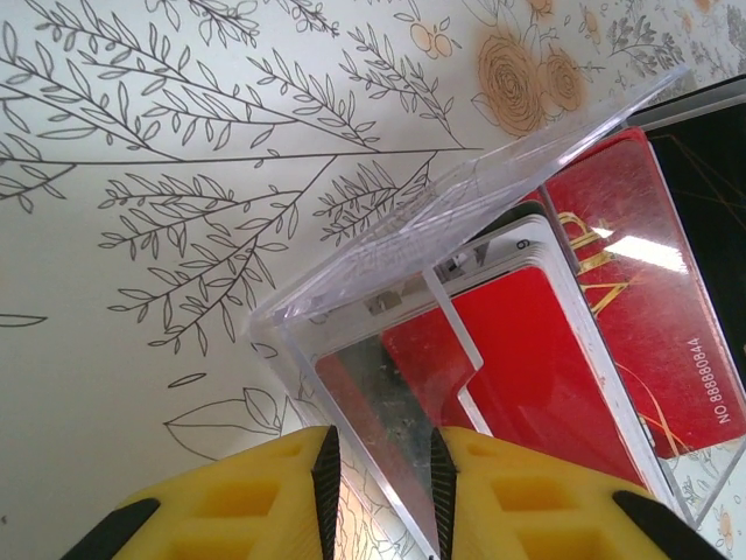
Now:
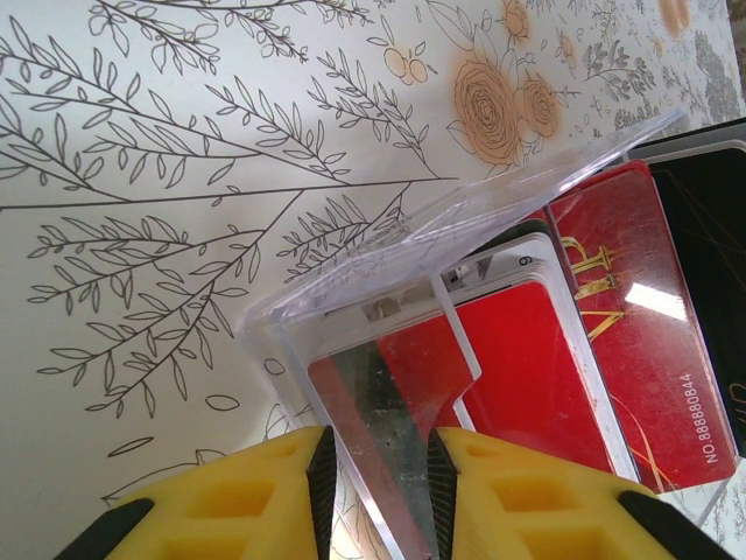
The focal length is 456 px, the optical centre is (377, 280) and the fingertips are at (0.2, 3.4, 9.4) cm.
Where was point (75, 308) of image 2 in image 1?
[138, 254]
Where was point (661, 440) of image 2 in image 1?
[673, 405]
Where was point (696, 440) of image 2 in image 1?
[707, 402]
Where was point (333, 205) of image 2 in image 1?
[365, 171]
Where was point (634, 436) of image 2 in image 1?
[646, 403]
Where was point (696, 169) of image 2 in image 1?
[702, 131]
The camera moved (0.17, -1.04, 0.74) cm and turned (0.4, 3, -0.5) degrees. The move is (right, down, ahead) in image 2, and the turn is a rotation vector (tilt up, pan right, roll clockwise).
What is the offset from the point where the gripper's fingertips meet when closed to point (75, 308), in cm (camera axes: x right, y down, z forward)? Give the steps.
Match in image 1: (138, 254)
Lens distortion: small
With the camera's turn undone = (138, 254) rotated by (-0.4, -3, 0.5) degrees = (107, 254)
Parallax in y = 254 - 308 = -54 px
Pixels from centre = 254 - 280 = -26 px
Depth = (focal length * move down - pixels from centre * move ahead) / parallax = (456 * (-1.04) - (-26) * 0.74) / (-54) = (-474.24 - (-19.24)) / (-54) = -455 / (-54) = 8.4 cm
Right of the camera = (x - centre x) * depth / focal length = (75 - 377) * 8.4 / 456 = -5.6 cm
Down from the camera = (y - centre y) * depth / focal length = (308 - 280) * 8.4 / 456 = 0.5 cm
Offset = (right, down, depth) - fingertips = (-5.6, 0.5, 8.4) - (0.2, 3.4, 9.4) = (-5.8, -2.9, -1.0) cm
Between the fingers? no
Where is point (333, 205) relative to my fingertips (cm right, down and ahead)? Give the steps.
Match in image 1: (365, 171)
Lens distortion: small
With the camera's turn undone = (365, 171) rotated by (-0.4, -3, 0.5) degrees = (342, 174)
Parallax in y = 174 - 205 = -31 px
Pixels from centre = 174 - 280 = -106 px
Depth = (focal length * move down - pixels from centre * move ahead) / parallax = (456 * (-1.04) - (-106) * 0.74) / (-31) = (-474.24 - (-78.44)) / (-31) = -395.8 / (-31) = 12.8 cm
Right of the camera = (x - centre x) * depth / focal length = (333 - 377) * 12.8 / 456 = -1.2 cm
Down from the camera = (y - centre y) * depth / focal length = (205 - 280) * 12.8 / 456 = -2.1 cm
Offset = (right, down, depth) - fingertips = (-1.2, -2.1, 12.8) - (0.2, 3.4, 9.4) = (-1.4, -5.5, 3.4) cm
Between the fingers? no
